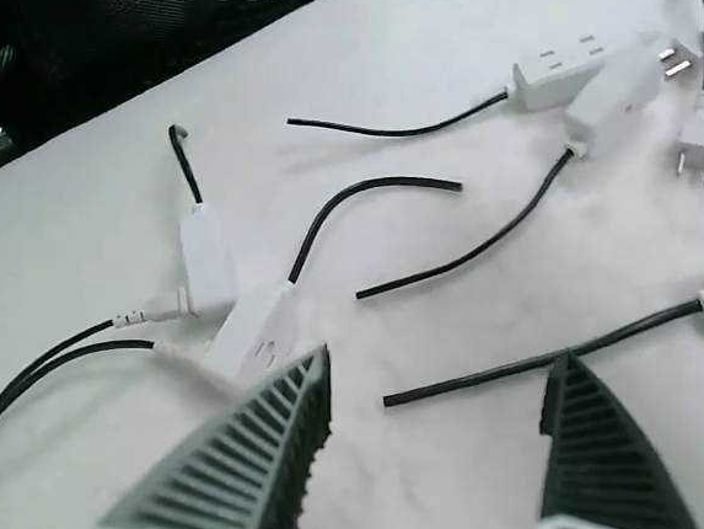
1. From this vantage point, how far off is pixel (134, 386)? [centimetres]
25.1 centimetres
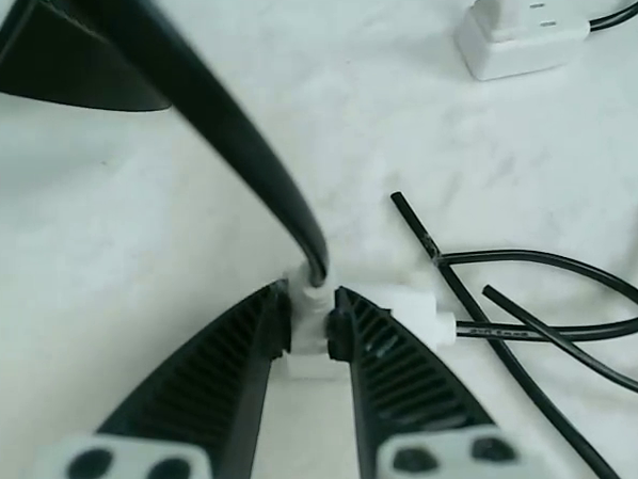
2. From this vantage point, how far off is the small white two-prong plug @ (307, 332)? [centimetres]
12.9 centimetres
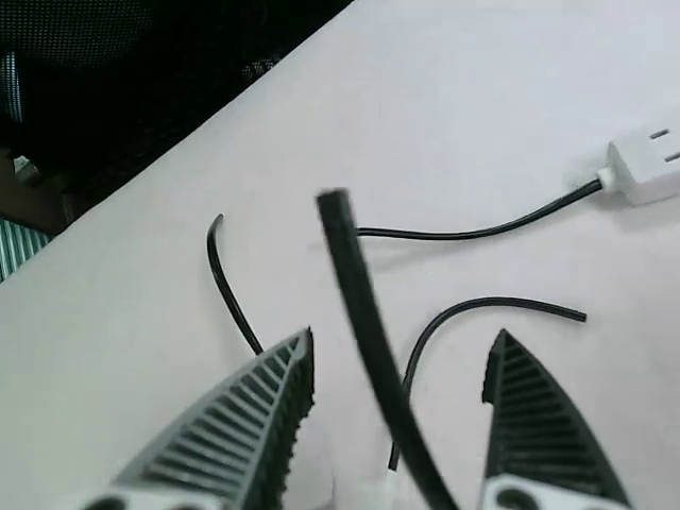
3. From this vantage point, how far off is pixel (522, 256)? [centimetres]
21.3 centimetres
